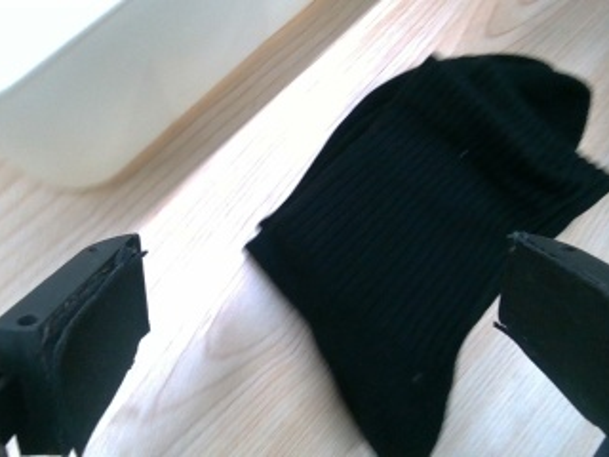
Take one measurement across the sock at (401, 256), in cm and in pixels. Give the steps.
Physical size ≈ 14.7 cm
Opposite edges: (327, 364), (535, 62)
Size in pixels = √((535 − 327)² + (364 − 62)²) = 367 px
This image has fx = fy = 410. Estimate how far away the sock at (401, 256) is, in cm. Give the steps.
Distance from the camera = focal length × physical size ÷ size in pixels = 410 × 14.7 ÷ 367 = 16.4 cm
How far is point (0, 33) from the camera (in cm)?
19.3
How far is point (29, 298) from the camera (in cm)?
6.7
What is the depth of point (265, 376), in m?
0.154
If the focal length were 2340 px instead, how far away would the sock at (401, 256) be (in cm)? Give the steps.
Distance from the camera = focal length × physical size ÷ size in pixels = 2340 × 14.7 ÷ 367 = 93.7 cm
